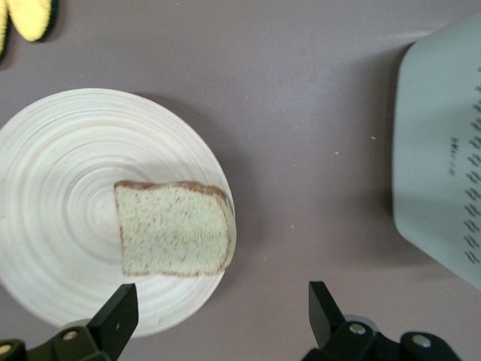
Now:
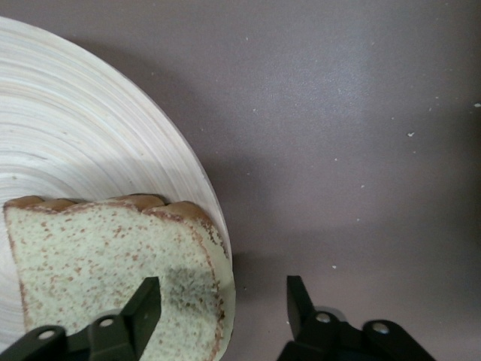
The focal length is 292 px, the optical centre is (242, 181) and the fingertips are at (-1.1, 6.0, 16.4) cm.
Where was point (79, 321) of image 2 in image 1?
[152, 247]
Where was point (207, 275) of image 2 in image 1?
[223, 222]
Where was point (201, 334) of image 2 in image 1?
[219, 251]
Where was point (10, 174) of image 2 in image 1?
[113, 168]
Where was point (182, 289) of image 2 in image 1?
[210, 229]
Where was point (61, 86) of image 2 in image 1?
[149, 124]
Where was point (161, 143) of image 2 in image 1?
[201, 154]
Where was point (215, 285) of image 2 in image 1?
[226, 226]
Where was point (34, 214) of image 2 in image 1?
[131, 190]
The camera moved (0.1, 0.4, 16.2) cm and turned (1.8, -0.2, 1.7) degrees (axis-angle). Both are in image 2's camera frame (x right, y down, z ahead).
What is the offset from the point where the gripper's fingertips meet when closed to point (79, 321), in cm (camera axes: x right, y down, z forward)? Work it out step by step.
Same point in image 1: (152, 247)
Lens distortion: small
Corrected for the turn = (152, 247) rotated by (-1.8, 0.2, -1.7) degrees = (155, 259)
Disparity in x = 155 - 79 = 76 px
Pixels from centre = 155 - 242 = -87 px
Depth = (focal length * move right - pixels from centre * move ahead) / disparity = (292 * 0.1 - (-87) * 16.2) / 76 = (29.2 - (-1409.4)) / 76 = 1438.6 / 76 = 18.9 cm
Right of the camera: about -10.7 cm
Down from the camera: about 9.2 cm
Offset = (right, down, depth) - fingertips = (-10.7, 9.2, 18.9) - (-1.1, 6.0, 16.4) = (-9.6, 3.2, 2.5) cm
Would the fingertips close on that exact spot? no
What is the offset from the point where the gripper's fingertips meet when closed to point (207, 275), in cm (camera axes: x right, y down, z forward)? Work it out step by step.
Same point in image 1: (223, 222)
Lens distortion: small
Corrected for the turn = (223, 222) rotated by (-1.8, 0.2, -1.7) degrees = (225, 232)
Disparity in y = 232 - 275 = -43 px
Pixels from centre = 232 - 181 = 51 px
Depth = (focal length * move down - pixels from centre * move ahead) / disparity = (292 * 0.4 - 51 * 16.2) / (-43) = (116.8 - 826.2) / (-43) = -709.4 / (-43) = 16.5 cm
Right of the camera = (x - centre x) * depth / focal length = (207 - 242) * 16.5 / 292 = -2.0 cm
Down from the camera = (y - centre y) * depth / focal length = (275 - 181) * 16.5 / 292 = 5.3 cm
Offset = (right, down, depth) - fingertips = (-2.0, 5.3, 16.5) - (-1.1, 6.0, 16.4) = (-0.9, -0.7, 0.1) cm
Would the fingertips close on that exact spot? yes
